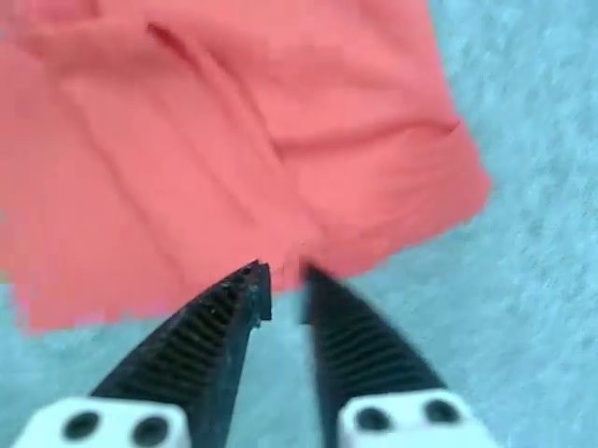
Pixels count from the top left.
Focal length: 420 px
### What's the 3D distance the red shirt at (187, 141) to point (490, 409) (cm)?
25.9cm.

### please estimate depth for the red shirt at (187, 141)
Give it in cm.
18.1cm.

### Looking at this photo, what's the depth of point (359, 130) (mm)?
189mm.

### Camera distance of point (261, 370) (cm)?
23.4cm.

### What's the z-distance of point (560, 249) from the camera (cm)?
23.7cm.

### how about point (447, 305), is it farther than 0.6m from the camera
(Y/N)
N.

